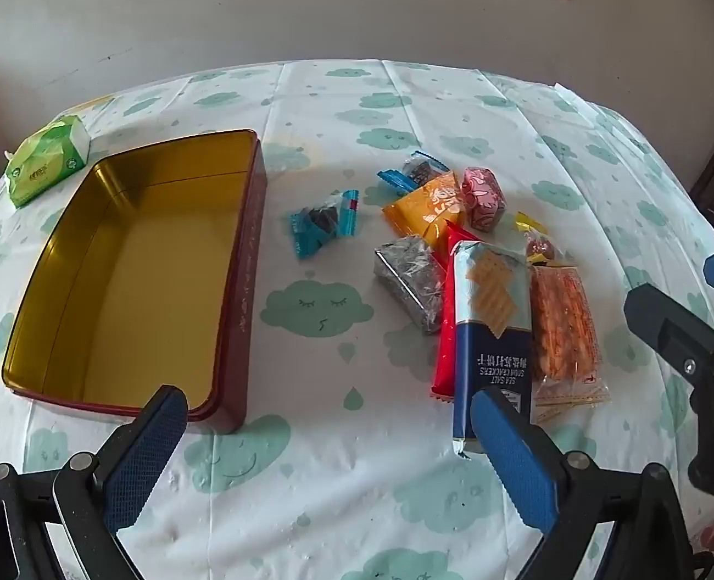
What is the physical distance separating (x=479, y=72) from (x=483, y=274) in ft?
1.742

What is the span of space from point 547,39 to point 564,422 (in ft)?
4.520

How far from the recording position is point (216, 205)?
27.7cm

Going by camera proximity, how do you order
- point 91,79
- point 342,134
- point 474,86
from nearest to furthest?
point 342,134, point 474,86, point 91,79

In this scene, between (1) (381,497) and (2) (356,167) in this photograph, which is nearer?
(1) (381,497)

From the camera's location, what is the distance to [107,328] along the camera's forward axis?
0.673ft

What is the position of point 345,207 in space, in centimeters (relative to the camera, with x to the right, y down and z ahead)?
(-0.8, -6.0, 24.1)

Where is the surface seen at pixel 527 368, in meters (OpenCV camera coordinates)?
(0.098, 0.044, 0.173)

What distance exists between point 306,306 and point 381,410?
8.5 centimetres

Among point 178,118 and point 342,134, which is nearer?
point 342,134

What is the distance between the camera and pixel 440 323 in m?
0.201

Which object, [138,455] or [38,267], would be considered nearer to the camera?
[138,455]

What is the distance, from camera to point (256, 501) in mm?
156

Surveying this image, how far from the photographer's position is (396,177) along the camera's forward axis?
28.4 centimetres

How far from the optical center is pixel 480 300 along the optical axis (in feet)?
0.568

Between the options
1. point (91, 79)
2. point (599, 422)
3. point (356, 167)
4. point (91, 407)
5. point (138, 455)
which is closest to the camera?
point (138, 455)

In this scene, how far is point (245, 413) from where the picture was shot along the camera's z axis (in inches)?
7.14

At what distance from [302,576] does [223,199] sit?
296 mm

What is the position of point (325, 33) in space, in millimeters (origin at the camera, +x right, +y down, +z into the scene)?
(-86, -885, 919)

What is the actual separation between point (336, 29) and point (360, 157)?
967 mm

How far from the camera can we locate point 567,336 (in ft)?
0.577

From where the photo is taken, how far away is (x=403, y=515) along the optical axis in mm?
156

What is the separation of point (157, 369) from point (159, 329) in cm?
3.1
